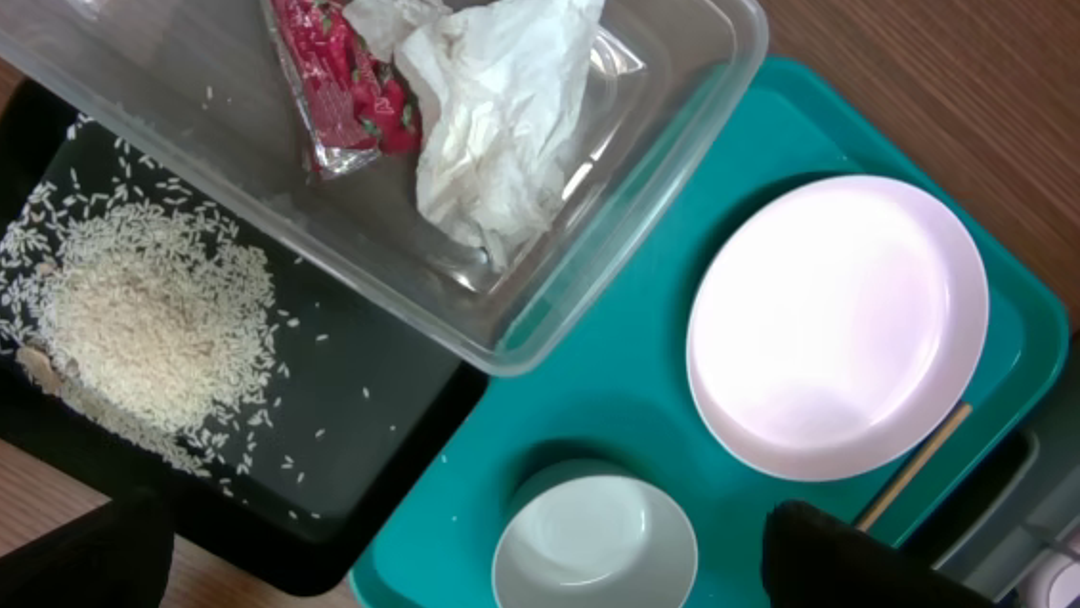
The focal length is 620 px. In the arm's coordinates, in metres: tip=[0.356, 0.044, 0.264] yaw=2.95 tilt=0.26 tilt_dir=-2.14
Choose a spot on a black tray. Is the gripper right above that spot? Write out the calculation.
Black tray: at (297, 559)
Where the gripper would land: (422, 264)
Gap right in the picture ≈ -0.080 m
Gap up in the picture ≈ -0.183 m
Picture right, in the arm's axes = (cos(yaw), sin(yaw)) = (cos(2.95), sin(2.95)) = (-0.982, 0.190)
Picture up, in the arm's axes = (-sin(yaw), cos(yaw)) = (-0.190, -0.982)
Move = gap right * picture right + gap up * picture up = -0.080 * (-0.982, 0.190) + (-0.183) * (-0.190, -0.982) = (0.113, 0.165) m
Target = tip + move = (0.356, 0.044) + (0.113, 0.165) = (0.469, 0.209) m
Distance to move = sqrt(0.113^2 + 0.165^2) = 0.200 m
Lined up (within 0.02 m)? 0.200 >= 0.02, so no
